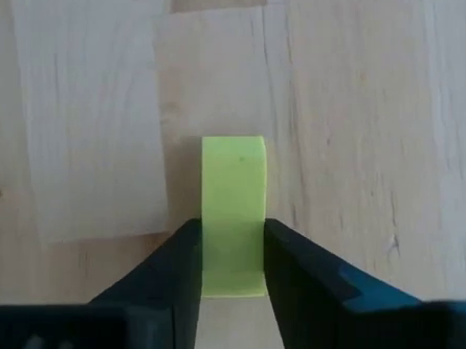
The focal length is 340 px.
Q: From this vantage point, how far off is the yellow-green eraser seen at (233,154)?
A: Approximately 9.1 cm
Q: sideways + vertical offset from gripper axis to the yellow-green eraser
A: Left 0.3 cm, up 2.9 cm
